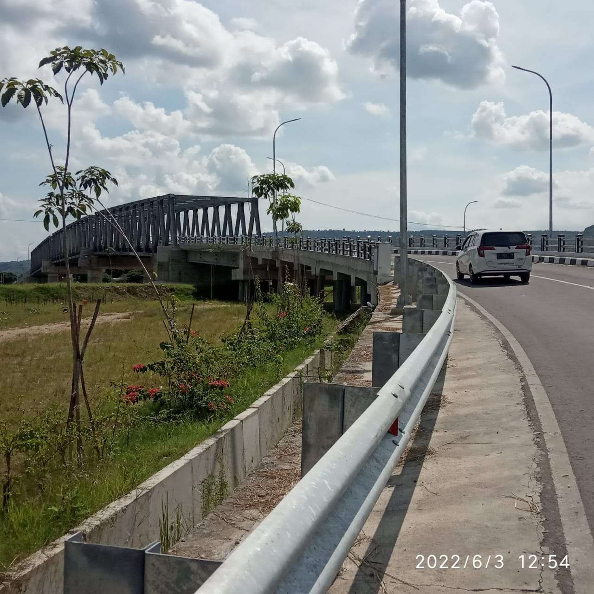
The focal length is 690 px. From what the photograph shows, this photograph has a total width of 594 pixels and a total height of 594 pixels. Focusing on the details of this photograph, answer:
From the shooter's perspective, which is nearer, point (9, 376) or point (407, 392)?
point (407, 392)

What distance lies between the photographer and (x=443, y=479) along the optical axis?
4250 mm

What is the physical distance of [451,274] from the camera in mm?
26656

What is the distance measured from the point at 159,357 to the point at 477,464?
47.2 feet

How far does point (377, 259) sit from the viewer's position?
23922 millimetres

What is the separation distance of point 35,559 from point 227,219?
7214cm

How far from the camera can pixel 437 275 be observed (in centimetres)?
1384

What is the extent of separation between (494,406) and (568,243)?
29.9 meters

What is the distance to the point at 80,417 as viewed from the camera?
7973 mm

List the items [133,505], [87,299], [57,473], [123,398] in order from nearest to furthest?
1. [133,505]
2. [57,473]
3. [123,398]
4. [87,299]

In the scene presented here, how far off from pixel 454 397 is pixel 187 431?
2829 millimetres

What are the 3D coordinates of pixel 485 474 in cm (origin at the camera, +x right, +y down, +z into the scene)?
(116, 110, 426)

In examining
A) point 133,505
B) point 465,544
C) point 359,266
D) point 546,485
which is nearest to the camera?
point 465,544

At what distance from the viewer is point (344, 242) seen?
33531mm

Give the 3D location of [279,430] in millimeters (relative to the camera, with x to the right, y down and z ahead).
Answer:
(-209, 1612, 8289)

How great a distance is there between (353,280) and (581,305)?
1639 centimetres

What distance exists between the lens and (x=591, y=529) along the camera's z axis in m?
3.37

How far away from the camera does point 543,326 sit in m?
11.1

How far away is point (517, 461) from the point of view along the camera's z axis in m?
4.42

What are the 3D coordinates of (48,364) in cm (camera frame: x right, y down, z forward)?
(-693, 187, 1920)

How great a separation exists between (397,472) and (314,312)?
9653 millimetres

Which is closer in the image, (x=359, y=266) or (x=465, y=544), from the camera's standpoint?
(x=465, y=544)

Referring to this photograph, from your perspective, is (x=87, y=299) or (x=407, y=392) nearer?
(x=407, y=392)
